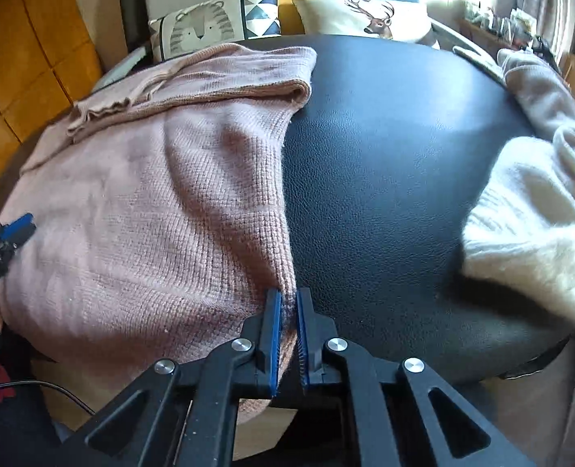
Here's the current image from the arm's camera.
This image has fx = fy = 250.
What's the distance from my viewpoint to the black round table at (392, 164), in cm? Answer in a sentence. -> The picture puts the black round table at (392, 164) at a depth of 18.0 cm.
Say how far the point at (312, 178) is from the black round table at (392, 164). Measure in cm. Answer in a sentence. -> Going straight from the point at (312, 178) to the black round table at (392, 164) covers 6.6 cm.
Estimate the real-world distance between the sweater at (148, 204) and the point at (448, 325). Measure in cm. Answer in a sentence. -> The straight-line distance between the sweater at (148, 204) and the point at (448, 325) is 21.1 cm.
